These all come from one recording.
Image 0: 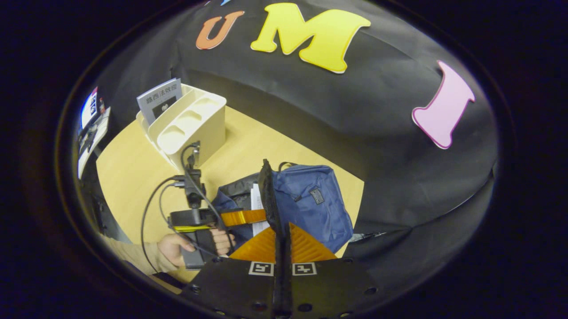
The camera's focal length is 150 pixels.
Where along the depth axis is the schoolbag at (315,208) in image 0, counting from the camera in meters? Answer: Approximately 0.350 m
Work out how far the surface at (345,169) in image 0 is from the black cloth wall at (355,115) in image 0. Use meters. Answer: Approximately 0.266 m
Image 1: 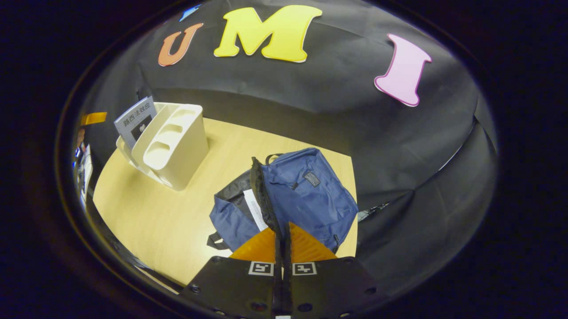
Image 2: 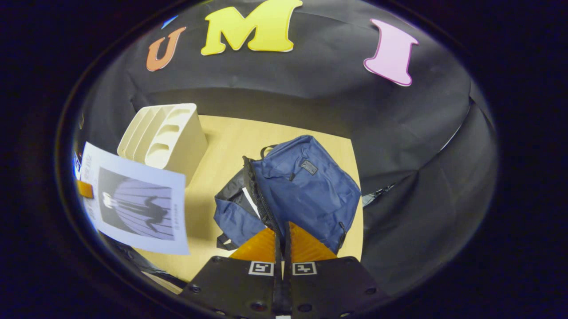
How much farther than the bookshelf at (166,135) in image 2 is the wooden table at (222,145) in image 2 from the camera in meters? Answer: Approximately 0.185 m
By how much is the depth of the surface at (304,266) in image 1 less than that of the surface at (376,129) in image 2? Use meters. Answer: 0.353 m
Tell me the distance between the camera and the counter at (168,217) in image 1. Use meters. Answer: Approximately 0.318 m
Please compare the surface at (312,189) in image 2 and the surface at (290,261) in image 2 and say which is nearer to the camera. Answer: The surface at (290,261) in image 2
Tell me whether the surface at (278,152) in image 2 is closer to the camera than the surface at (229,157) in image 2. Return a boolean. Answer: True
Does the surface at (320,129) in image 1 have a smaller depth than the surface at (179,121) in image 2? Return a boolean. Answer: False
